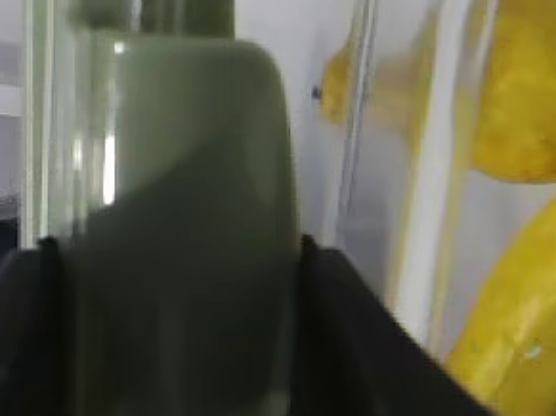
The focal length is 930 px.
Q: Depth estimate for the surface at column 142, row 252, please. [inches] Round it. Reply in plain English.
A: Close to 4 inches.
Q: the depth at the surface at column 140, row 342 in inches? Round it. Reply in plain English.
A: Close to 4 inches.
Q: If I'm looking through this camera, how far away is the surface at column 335, row 392 in inches? Round it. Reply in plain English.
A: The depth is 4 inches.
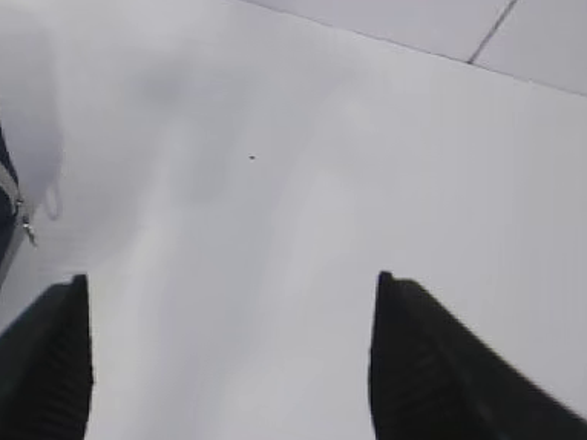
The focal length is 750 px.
Q: Depth estimate for the surface at column 150, row 78, please. [inches] Round it. Reply in plain English.
A: Close to 27 inches.
Q: the depth at the surface at column 330, row 425 in inches? Round it. Reply in plain English.
A: Close to 23 inches.
Q: If I'm looking through this camera, how far away is the surface at column 341, row 403 in inches? Round it. Reply in plain English.
A: The depth is 23 inches.
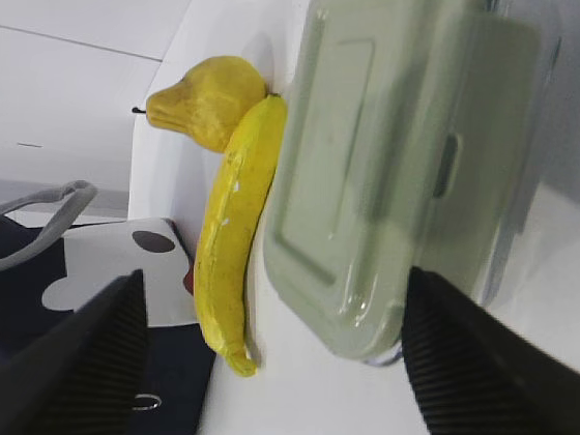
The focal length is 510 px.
Q: Depth estimate for the surface at column 363, row 65, please. [inches] Round it. Reply in plain English.
A: Close to 7 inches.
Q: the depth at the surface at column 312, row 400 in inches? Round it. Reply in plain English.
A: Close to 12 inches.
Q: If I'm looking through this camera, how far away is the surface at column 575, row 62 in inches? Round it. Reply in plain English.
A: The depth is 7 inches.
